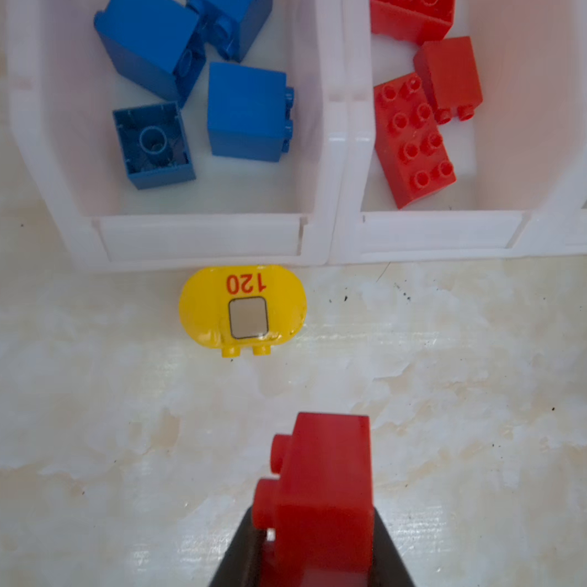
<question>If x runs from the photo's left edge rightward, is the blue lego at (250,96)'s x minus the small red lego at (445,62)'s x positive?</question>
<answer>No</answer>
<question>Assuming the lens faces north, is the blue brick at (158,160) east or west of the blue lego at (250,96)?</question>
<answer>West</answer>
<question>After rotating the image a quarter turn to the left, would the blue brick at (158,160) sit below or above the small red lego at (445,62)?</question>
<answer>Below</answer>
